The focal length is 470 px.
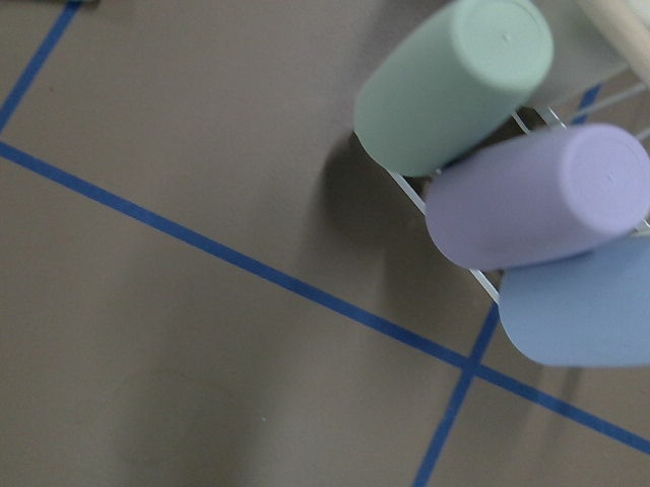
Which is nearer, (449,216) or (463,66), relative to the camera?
(463,66)

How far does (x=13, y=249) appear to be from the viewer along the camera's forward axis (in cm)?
33.5

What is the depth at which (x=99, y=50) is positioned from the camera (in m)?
0.35

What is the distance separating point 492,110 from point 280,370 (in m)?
0.23

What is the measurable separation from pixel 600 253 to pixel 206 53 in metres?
0.30

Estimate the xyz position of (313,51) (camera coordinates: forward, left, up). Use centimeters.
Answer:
(36.8, 0.9, 15.0)

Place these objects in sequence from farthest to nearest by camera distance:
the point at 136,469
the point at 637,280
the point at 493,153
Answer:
the point at 136,469 > the point at 493,153 > the point at 637,280

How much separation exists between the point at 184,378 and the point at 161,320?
45 mm

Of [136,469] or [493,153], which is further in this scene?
[136,469]

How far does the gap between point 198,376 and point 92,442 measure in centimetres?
8.4

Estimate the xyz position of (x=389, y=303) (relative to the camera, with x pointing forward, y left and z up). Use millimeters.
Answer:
(354, -49, -47)

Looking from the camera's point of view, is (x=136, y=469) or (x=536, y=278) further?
(x=136, y=469)

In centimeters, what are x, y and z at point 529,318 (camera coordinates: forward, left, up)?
(27.2, -11.9, -4.4)

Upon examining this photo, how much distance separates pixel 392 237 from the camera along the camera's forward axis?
35.9 centimetres

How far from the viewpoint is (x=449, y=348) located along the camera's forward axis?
35.4 centimetres

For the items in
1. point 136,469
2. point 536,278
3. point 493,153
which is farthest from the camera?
point 136,469

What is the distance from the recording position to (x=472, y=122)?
9.70 inches

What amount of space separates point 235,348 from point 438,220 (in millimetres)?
171

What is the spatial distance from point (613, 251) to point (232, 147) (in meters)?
0.26

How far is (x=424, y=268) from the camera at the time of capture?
1.177ft

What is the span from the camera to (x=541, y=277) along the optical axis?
0.27 m

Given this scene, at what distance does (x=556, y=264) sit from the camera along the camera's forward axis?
0.26 metres

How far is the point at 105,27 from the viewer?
0.36 meters
